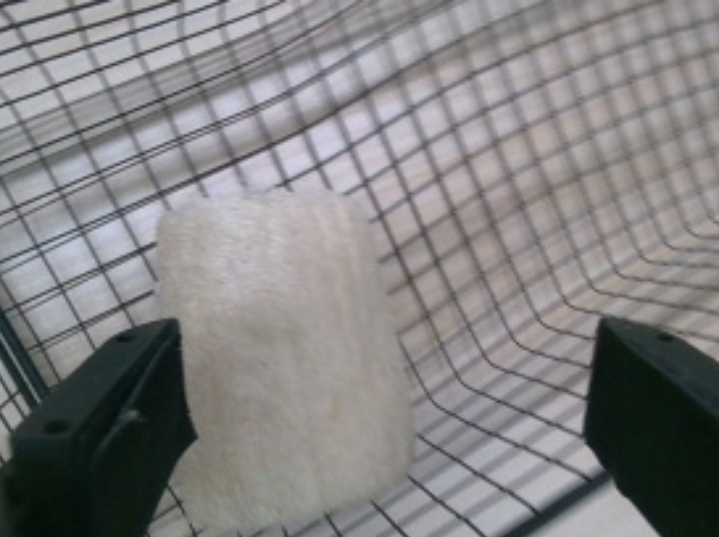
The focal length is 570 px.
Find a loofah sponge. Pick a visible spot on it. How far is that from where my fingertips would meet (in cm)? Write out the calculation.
Where the fingertips would meet: pixel (380, 354), depth ≈ 11.4 cm
Loofah sponge: pixel (267, 267), depth ≈ 13.0 cm
Ahead = object depth - fingertip depth = 13.0 - 11.4 = 1.6 cm
Right of the fingertips ≈ -2.4 cm
Down from the fingertips ≈ -1.9 cm
Total distance = √(ahead² + right² + down²) = √(1.6² + (-2.4)² + (-1.9)²) = 3.5 cm
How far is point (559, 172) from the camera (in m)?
0.214
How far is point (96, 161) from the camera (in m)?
0.169
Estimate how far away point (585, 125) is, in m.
0.215
